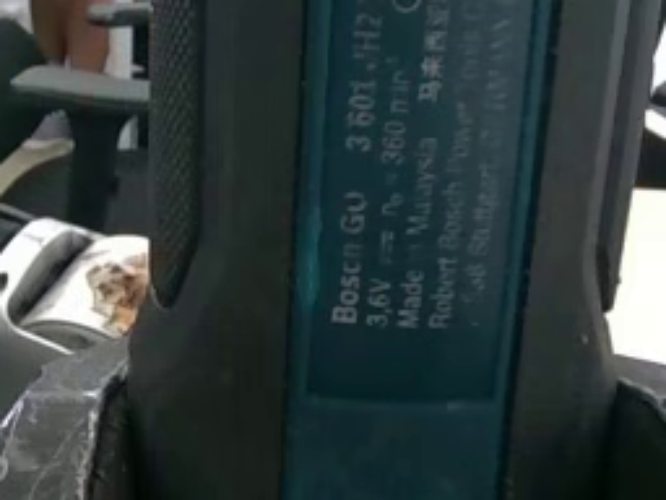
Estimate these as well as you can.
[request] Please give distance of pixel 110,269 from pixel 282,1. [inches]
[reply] About 8.6 in apart.
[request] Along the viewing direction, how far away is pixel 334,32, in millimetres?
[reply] Somewhere near 63 mm.
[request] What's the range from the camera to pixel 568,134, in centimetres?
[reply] I'd say 6.6 cm.
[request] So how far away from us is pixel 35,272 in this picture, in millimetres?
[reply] 271 mm.
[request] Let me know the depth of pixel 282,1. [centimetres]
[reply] It's roughly 6.3 cm from the lens.
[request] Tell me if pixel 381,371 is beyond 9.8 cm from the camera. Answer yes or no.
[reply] No.
